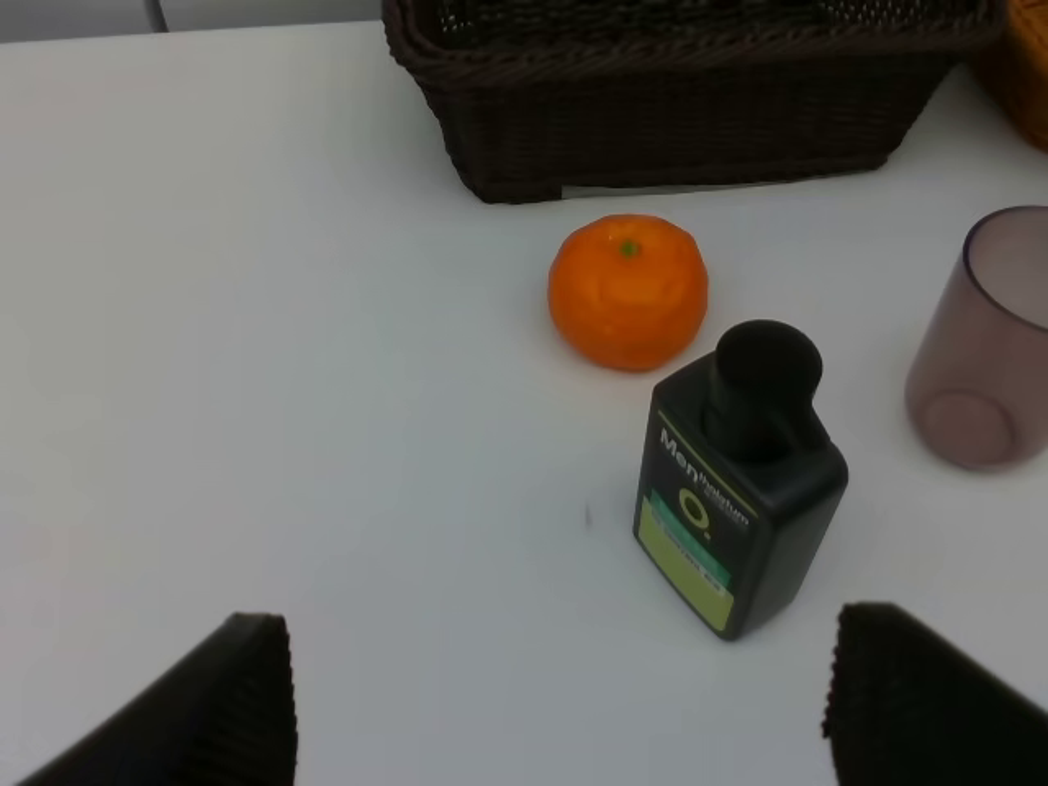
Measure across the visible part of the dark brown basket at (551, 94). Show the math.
Actual size ≈ 25.0 cm
Opposite edges: (428, 101), (926, 101)
Size in the image = 926 − 428 = 498 px
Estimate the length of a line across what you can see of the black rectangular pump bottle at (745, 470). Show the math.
Actual size ≈ 8.3 cm
Opposite edges: (674, 374), (812, 559)
Size in the image = √((812 − 674)² + (559 − 374)²) = 231 px
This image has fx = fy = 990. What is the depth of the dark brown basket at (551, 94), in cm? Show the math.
Distance = focal length × actual size ÷ size in the image = 990 × 25.0 ÷ 498 = 49.7 cm
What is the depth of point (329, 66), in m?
0.603
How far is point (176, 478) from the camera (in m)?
0.428
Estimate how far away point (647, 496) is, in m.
0.378
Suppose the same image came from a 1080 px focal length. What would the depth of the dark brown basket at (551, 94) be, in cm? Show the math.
Distance = focal length × actual size ÷ size in the image = 1080 × 25.0 ÷ 498 = 54.2 cm
